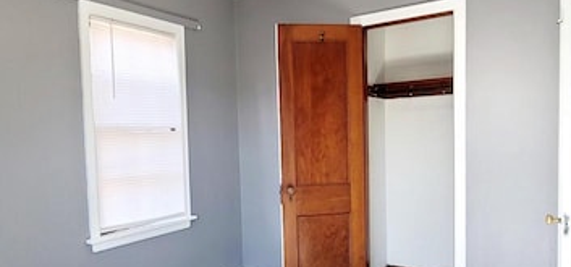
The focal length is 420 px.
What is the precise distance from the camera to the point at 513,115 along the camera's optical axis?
269 cm

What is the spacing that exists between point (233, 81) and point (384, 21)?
1354 millimetres

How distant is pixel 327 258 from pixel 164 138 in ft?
4.97

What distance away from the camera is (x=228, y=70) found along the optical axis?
3676 mm

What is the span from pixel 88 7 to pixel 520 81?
267 cm

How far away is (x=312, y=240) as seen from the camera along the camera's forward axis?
314 cm

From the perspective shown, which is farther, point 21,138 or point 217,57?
point 217,57

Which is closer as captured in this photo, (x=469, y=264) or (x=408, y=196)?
(x=469, y=264)

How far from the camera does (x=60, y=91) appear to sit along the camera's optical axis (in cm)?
238

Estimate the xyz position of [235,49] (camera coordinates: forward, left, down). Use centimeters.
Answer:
(376, 46, -74)

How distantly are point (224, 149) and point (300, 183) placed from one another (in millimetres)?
830

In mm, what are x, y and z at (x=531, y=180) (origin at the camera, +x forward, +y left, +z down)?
(2628, -1477, 290)

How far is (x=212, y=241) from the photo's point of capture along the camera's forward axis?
343cm

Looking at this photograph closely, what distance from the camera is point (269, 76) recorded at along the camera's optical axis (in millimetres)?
3608

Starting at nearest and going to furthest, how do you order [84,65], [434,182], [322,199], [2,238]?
[2,238] < [84,65] < [322,199] < [434,182]

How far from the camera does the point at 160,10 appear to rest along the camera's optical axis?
3029 millimetres

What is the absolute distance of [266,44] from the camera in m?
3.64

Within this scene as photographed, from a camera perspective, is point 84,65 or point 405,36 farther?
point 405,36

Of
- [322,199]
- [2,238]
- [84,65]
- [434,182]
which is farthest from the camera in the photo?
[434,182]

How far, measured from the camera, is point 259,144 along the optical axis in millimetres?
3652

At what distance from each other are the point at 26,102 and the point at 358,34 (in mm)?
2229

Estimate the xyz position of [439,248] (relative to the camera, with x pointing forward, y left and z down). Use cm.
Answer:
(370, -133, 101)

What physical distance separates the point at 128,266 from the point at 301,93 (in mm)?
1707
